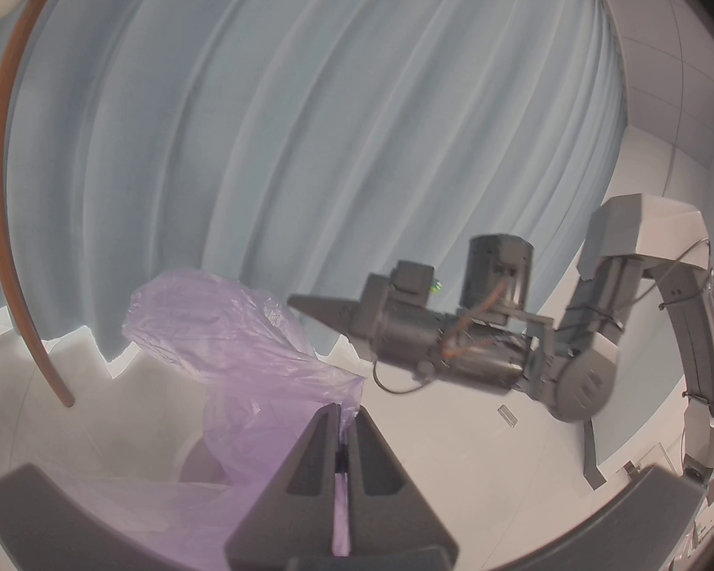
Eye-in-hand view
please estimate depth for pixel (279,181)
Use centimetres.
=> 39.9 centimetres
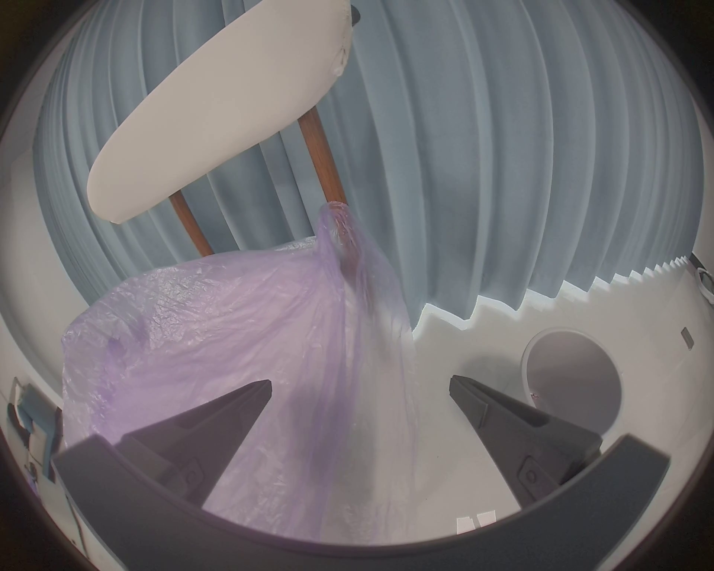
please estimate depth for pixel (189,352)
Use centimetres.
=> 13.5 centimetres
